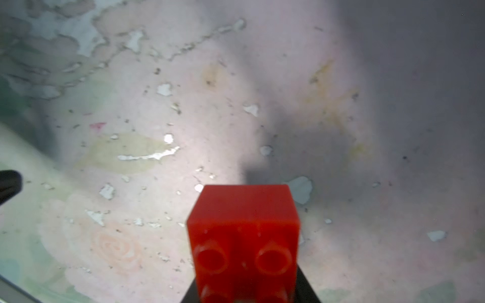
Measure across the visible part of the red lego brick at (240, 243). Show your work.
True size ≈ 3.6 cm
Edge pixels: (190, 243), (297, 243)
Size in the image = 297 − 190 = 107 px
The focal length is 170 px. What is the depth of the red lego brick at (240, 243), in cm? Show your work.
Distance = focal length × true size ÷ size in the image = 170 × 3.6 ÷ 107 = 5.7 cm
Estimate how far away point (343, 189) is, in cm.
10.7
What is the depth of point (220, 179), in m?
0.11
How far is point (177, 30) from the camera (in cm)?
8.4
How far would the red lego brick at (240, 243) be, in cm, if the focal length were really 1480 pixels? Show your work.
Distance = focal length × true size ÷ size in the image = 1480 × 3.6 ÷ 107 = 49.8 cm
